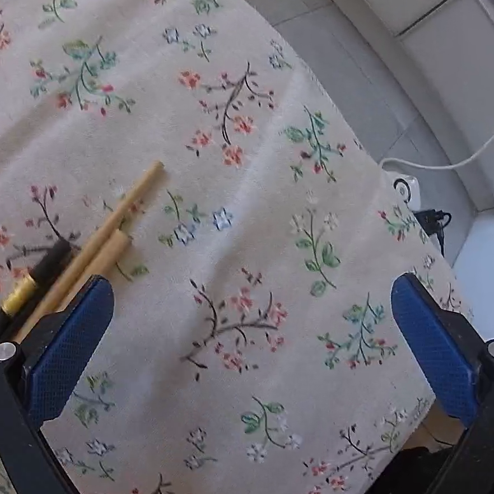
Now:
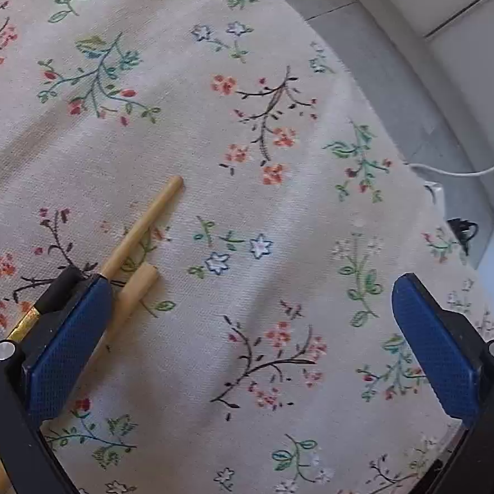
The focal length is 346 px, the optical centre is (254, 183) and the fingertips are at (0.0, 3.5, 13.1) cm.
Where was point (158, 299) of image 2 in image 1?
[132, 265]
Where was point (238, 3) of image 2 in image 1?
[204, 8]
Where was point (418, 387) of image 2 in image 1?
[382, 358]
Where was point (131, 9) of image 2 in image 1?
[109, 16]
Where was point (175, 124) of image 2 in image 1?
[147, 113]
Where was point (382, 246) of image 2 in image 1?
[338, 222]
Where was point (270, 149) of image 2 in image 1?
[230, 135]
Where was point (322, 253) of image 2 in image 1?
[279, 226]
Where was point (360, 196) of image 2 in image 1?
[314, 176]
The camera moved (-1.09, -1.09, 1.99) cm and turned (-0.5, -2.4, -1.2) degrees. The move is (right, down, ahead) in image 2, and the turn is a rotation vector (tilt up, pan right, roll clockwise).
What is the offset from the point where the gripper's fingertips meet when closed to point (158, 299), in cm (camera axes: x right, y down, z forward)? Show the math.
In image 1: (132, 265)
Lens distortion: noticeable, but triangulation still works here
Without the rotation = (132, 265) rotated by (0.5, 2.4, 1.2) degrees = (147, 258)
Shift in y = 258 - 299 = -41 px
Pixels from centre = 258 - 183 = 75 px
Depth = (focal length · move down - pixels from centre · move ahead) / shift = (346 · (-1.09) - 75 · 1.99) / (-41) = (-377.14 - 149.25) / (-41) = -526.39 / (-41) = 12.8 cm
Right of the camera ≈ -3.8 cm
Down from the camera ≈ 4.6 cm
Offset = (right, down, depth) - fingertips = (-3.8, 4.6, 12.8) - (0.0, 3.5, 13.1) = (-3.8, 1.1, -0.3) cm
Between the fingers? maybe
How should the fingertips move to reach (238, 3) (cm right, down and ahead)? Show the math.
In image 1: (204, 8)
Lens distortion: too large to triangulate
Depth ≈ 16.2 cm
Right of the camera ≈ -0.9 cm
Down from the camera ≈ -9.3 cm
Offset = (right, down, depth) - fingertips = (-0.9, -9.3, 16.2) - (0.0, 3.5, 13.1) = (-0.9, -12.8, 3.1) cm
Between the fingers? no
